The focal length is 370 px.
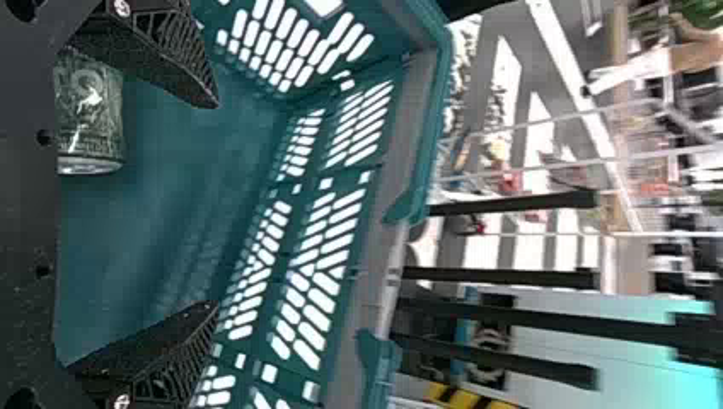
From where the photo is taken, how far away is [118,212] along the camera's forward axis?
1.113 feet

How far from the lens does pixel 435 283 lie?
6.876 feet

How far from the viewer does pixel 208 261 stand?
1.302 feet

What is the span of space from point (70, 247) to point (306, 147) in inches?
9.10

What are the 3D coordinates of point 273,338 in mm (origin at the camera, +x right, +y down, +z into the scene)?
(-79, 114, 311)

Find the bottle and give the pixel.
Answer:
(91,116)

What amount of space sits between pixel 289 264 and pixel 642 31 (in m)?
7.535

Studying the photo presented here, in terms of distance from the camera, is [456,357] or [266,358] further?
[456,357]

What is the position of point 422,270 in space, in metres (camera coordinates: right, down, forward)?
(0.250, 0.306, 1.688)

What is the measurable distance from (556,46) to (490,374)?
378.8 centimetres

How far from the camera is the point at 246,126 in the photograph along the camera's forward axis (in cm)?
44.3

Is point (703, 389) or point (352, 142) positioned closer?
point (352, 142)

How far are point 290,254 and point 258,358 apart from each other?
0.298 ft

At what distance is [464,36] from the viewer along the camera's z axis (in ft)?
8.642

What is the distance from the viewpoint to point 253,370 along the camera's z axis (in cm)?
30.4

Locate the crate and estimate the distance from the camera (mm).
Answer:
(179,205), 381 mm

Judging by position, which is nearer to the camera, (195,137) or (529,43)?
(195,137)

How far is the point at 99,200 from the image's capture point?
0.329 meters

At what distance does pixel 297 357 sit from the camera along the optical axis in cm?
27.7
